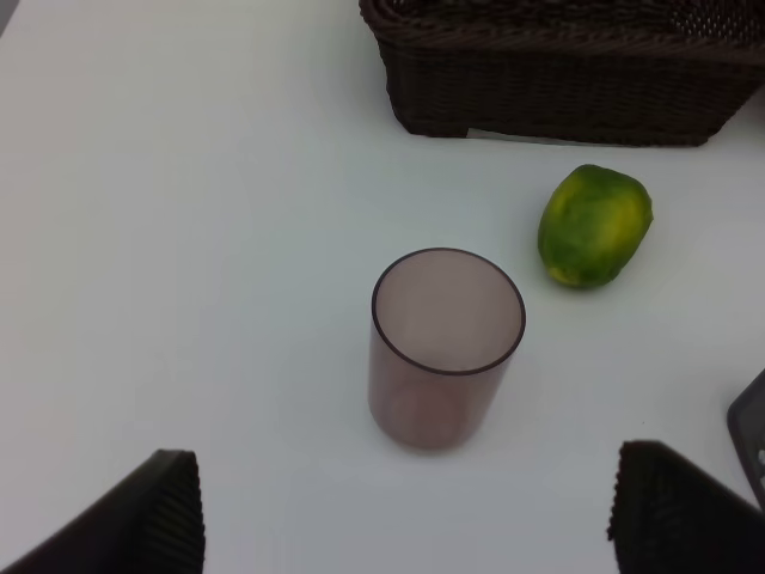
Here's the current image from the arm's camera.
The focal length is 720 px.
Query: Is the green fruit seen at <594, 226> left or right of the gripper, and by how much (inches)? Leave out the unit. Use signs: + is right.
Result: 4.7
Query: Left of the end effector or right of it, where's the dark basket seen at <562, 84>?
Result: right
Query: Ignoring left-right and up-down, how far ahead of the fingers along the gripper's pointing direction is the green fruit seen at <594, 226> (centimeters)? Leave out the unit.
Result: 30.6
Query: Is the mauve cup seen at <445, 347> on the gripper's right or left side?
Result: right
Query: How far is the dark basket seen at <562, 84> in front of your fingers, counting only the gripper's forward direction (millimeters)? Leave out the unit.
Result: 401
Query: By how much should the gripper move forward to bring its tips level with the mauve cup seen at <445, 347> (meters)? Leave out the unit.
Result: 0.242
